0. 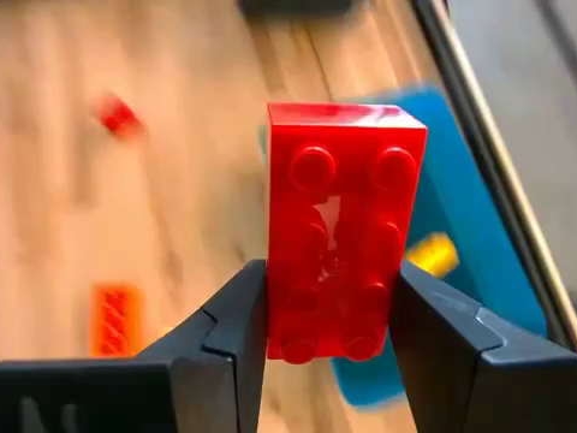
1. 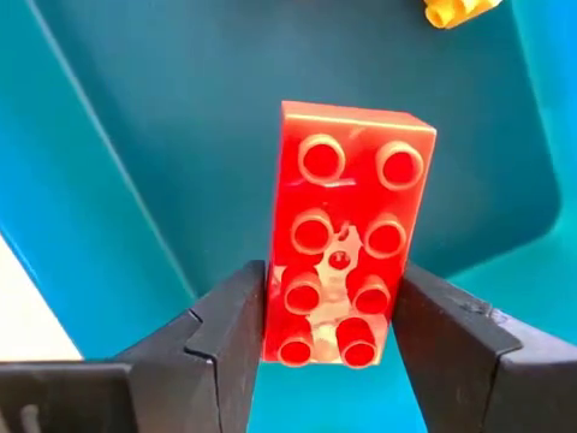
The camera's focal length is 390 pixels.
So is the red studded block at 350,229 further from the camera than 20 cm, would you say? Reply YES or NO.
NO
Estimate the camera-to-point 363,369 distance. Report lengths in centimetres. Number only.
15
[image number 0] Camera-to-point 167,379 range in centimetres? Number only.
4
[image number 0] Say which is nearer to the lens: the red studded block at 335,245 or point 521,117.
red studded block at 335,245
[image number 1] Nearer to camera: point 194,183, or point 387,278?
point 387,278
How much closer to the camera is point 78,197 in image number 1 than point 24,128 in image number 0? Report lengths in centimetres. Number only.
29
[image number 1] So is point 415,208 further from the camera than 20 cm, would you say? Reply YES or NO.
NO
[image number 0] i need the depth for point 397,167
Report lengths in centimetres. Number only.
8
